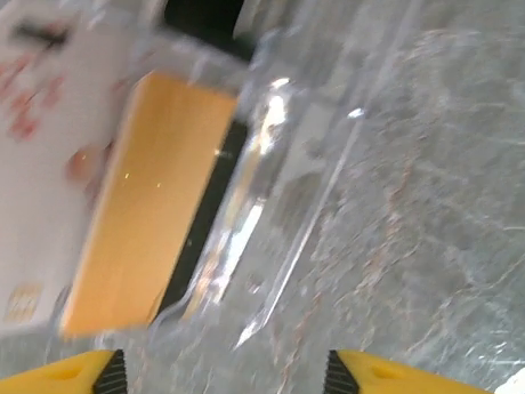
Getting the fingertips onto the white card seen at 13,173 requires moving 58 millimetres to the left, 27 millimetres up and 43 millimetres forward.
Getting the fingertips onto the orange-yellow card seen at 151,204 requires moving 23 millimetres to the left, 10 millimetres up and 58 millimetres forward.
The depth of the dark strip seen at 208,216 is 161 millimetres.
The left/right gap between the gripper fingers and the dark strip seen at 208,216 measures 6 millimetres to the left.
